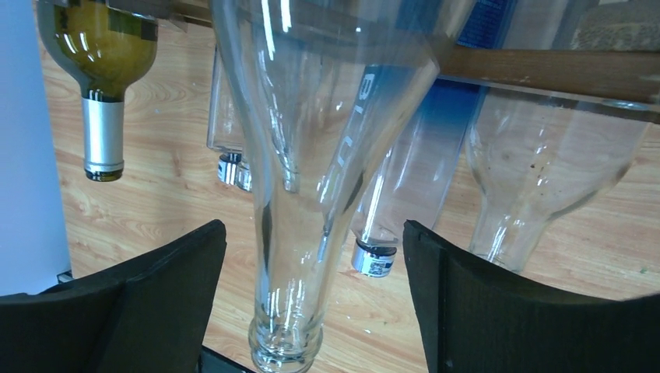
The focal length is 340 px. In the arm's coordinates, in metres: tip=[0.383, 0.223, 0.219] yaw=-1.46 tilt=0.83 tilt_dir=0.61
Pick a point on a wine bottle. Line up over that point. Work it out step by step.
Wine bottle: pixel (100, 39)
Where the gripper would land: (313, 228)
Gap right in the image ≈ -0.186 m
Gap up in the image ≈ 0.106 m
Image right, in the arm's axes = (cos(yaw), sin(yaw)) = (cos(-1.46), sin(-1.46)) = (0.111, -0.994)
Image up, in the arm's axes = (-sin(yaw), cos(yaw)) = (0.994, 0.111)
Move = gap right * image right + gap up * image up = -0.186 * (0.111, -0.994) + 0.106 * (0.994, 0.111) = (0.085, 0.197) m
New position = tip + move = (0.383, 0.223) + (0.085, 0.197) = (0.468, 0.420) m
Length of the move = sqrt(0.085^2 + 0.197^2) = 0.215 m
Lined up to begin with (within 0.02 m)? 0.215 >= 0.02, so no
